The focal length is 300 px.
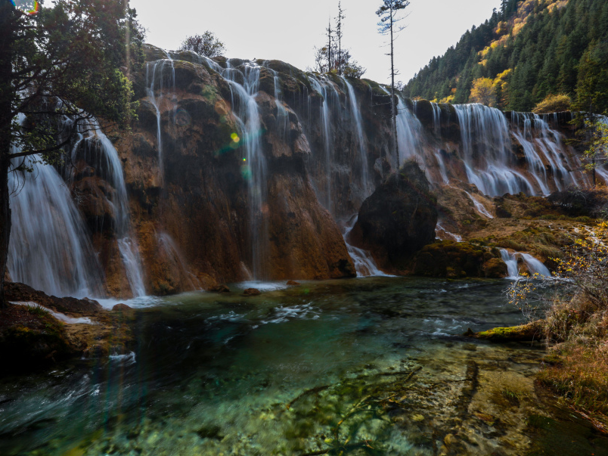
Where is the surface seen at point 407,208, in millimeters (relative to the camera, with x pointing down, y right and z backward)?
(-1388, 7088, -21515)

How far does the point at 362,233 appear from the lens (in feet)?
77.5

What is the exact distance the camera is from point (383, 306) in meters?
11.8

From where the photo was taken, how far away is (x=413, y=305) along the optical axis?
11895 millimetres

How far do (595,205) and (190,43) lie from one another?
141 feet

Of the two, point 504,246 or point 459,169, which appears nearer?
point 504,246

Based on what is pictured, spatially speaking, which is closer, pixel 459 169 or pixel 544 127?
pixel 459 169

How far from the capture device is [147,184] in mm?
15041

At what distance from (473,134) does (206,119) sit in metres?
35.9

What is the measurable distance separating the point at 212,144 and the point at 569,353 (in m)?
17.2

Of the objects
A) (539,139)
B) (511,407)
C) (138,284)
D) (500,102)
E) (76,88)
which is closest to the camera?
(511,407)

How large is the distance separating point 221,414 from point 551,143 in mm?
54473

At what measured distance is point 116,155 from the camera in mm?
14288

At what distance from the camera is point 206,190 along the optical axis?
1752cm

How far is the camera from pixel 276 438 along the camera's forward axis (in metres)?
3.87

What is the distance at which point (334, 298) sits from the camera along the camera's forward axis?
13.2 m

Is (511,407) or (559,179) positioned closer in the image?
(511,407)

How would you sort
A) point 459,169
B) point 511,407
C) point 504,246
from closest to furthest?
point 511,407 < point 504,246 < point 459,169

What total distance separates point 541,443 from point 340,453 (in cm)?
232

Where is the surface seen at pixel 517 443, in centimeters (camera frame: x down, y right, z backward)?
(253, 247, -372)

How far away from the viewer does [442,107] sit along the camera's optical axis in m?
39.5

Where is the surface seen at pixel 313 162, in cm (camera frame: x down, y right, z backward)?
(-568, 65, -2606)

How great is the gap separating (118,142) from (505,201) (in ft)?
111
